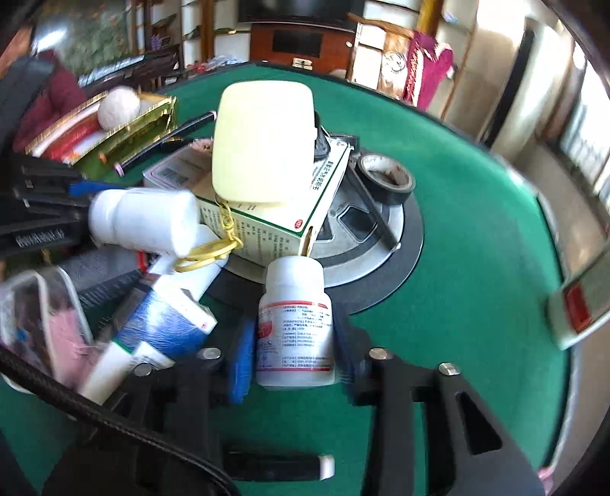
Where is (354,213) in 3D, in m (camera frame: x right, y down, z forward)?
(0.050, -0.032, 0.185)

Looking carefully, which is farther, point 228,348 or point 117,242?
point 117,242

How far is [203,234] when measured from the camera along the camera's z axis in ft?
0.43

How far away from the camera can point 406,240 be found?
177 millimetres

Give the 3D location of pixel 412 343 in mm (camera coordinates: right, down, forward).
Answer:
(76, 58, 129)

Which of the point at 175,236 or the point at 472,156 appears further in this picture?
the point at 472,156

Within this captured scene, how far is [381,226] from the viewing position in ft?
0.56

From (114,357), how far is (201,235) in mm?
82

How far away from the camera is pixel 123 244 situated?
104 mm

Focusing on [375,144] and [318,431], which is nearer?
[318,431]

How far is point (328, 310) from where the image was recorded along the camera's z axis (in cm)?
10.2

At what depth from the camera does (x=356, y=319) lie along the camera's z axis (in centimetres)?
13.7

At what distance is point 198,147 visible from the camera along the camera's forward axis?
0.16 metres

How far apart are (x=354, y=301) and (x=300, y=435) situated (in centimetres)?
8.7

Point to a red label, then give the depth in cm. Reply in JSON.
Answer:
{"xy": [294, 320], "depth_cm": 9.4}

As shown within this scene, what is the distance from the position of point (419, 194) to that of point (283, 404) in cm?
22.7

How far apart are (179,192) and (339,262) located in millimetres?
110

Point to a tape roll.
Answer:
[385,179]

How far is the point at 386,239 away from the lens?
17.1 cm
